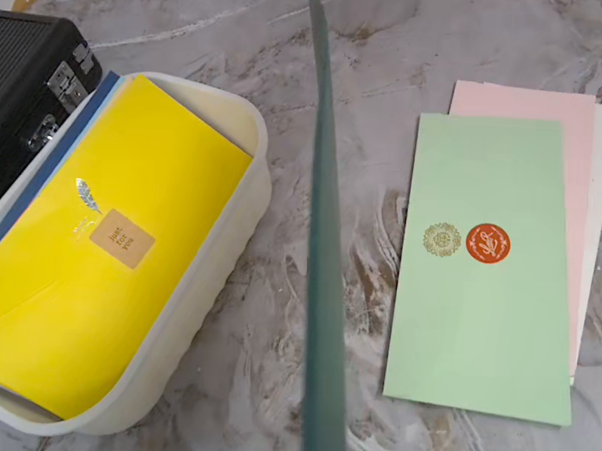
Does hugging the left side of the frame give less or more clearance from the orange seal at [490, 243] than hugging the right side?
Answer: more
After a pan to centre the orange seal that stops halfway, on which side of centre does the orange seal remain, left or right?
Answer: right
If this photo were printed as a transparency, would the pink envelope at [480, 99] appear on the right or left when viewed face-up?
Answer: right
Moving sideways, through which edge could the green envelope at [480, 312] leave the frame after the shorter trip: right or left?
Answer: right
